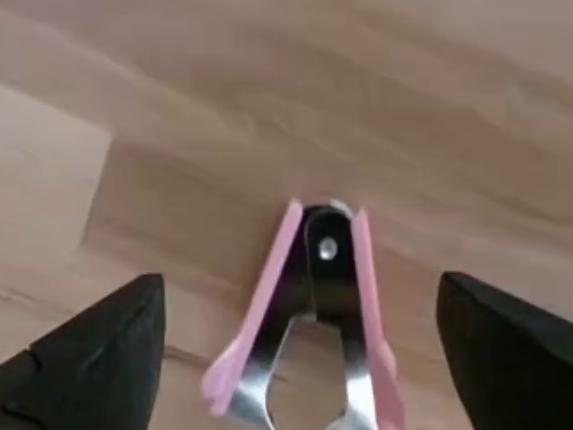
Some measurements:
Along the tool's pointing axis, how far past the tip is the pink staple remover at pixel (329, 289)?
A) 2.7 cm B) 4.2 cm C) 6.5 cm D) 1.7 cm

A

